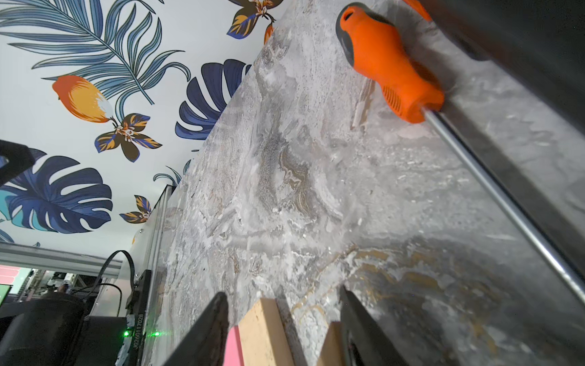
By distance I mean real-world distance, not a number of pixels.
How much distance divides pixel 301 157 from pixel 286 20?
0.838 feet

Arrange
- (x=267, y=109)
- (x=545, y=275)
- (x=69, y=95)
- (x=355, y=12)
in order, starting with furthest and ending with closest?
(x=69, y=95)
(x=267, y=109)
(x=355, y=12)
(x=545, y=275)

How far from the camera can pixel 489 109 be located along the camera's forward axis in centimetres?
10.4

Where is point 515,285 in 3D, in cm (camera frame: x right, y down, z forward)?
(7.7, 3.3, 8.2)

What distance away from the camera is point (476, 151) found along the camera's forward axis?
0.103 m

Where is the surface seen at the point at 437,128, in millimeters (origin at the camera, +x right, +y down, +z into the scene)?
(68, -24, 108)

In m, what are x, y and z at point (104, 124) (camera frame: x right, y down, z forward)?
(-0.371, -0.108, 0.432)

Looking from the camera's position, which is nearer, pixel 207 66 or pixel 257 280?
pixel 257 280

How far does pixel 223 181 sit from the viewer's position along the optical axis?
11.91 inches

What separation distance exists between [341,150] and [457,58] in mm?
78

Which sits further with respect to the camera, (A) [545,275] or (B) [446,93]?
(B) [446,93]

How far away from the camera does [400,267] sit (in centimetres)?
11.0

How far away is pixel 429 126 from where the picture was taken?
122 millimetres

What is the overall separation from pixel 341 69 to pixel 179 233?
33.1 centimetres

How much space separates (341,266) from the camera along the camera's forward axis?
133 millimetres

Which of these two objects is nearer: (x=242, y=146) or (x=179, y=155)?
(x=242, y=146)

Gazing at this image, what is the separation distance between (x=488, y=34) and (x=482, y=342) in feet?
0.319

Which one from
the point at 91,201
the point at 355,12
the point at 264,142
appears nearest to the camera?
the point at 355,12

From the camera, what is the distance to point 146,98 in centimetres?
43.0

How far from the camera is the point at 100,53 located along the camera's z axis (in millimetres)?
371

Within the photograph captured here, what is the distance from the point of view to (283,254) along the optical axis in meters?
0.170

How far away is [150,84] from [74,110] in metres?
0.143

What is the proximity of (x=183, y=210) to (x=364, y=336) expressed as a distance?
38.9 cm
